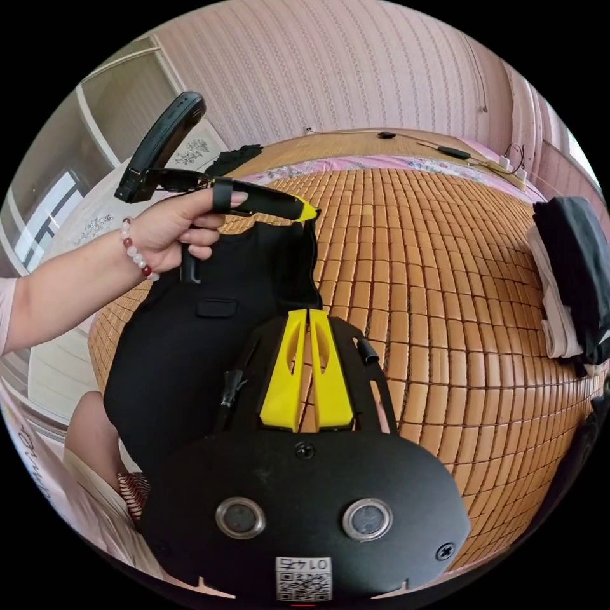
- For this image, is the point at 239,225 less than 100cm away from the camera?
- Yep.
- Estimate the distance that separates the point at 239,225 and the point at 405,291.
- 43cm.
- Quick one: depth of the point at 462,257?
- 21cm.
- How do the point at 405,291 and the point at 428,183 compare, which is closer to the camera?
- The point at 405,291.
